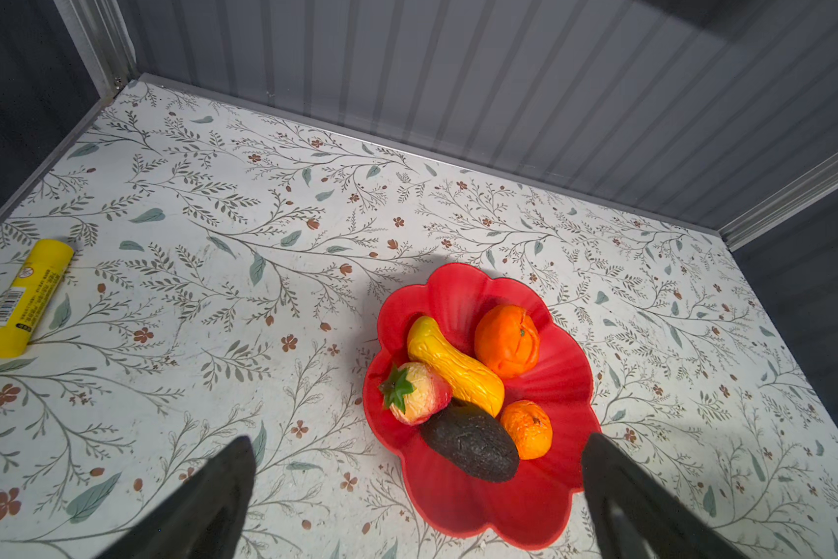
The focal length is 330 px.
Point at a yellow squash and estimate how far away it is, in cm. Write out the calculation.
Pixel: (474, 381)
Opposite edges: (410, 328), (501, 408)
Size in the image = √((501 − 410)² + (408 − 328)²) = 121 px
Actual size ≈ 11.7 cm
Distance = focal length × actual size / size in the image = 330 × 11.7 / 121 = 31.9 cm
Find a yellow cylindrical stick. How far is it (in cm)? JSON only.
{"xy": [25, 291], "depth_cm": 27.7}
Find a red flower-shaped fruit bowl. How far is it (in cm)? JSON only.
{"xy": [523, 506], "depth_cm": 29.7}
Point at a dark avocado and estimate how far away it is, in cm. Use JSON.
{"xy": [461, 430], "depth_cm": 30.1}
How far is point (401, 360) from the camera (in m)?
0.342
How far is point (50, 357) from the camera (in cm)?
27.8
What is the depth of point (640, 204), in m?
0.704
